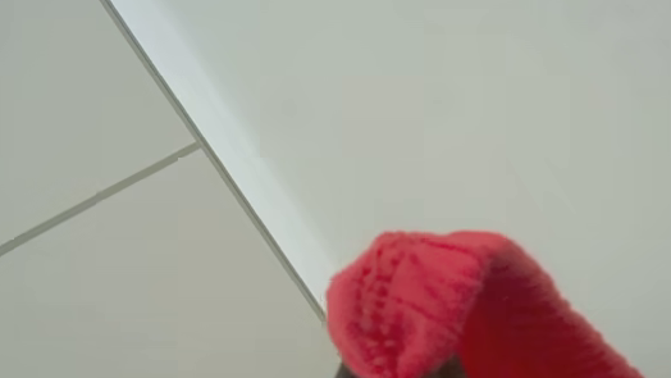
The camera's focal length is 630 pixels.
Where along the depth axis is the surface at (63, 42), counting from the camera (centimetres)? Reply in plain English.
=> The camera is separated from the surface at (63, 42) by 65.0 centimeters.
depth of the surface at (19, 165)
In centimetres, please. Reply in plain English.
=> Along the camera's viewing axis, the surface at (19, 165) is 61.6 centimeters out.
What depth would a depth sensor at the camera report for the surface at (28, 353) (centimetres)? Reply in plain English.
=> Along the camera's viewing axis, the surface at (28, 353) is 58.3 centimeters out.
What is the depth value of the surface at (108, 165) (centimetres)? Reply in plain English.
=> The surface at (108, 165) is at a depth of 64.6 centimeters.
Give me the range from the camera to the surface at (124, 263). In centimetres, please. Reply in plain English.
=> The estimated depth of the surface at (124, 263) from the camera is 63.1 centimeters.
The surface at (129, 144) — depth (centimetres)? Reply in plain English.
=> From the viewpoint of this photo, the surface at (129, 144) is 65.9 centimeters away.
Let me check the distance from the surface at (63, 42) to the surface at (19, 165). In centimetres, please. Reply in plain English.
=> A straight line from the surface at (63, 42) to the surface at (19, 165) would be 12.4 centimeters long.
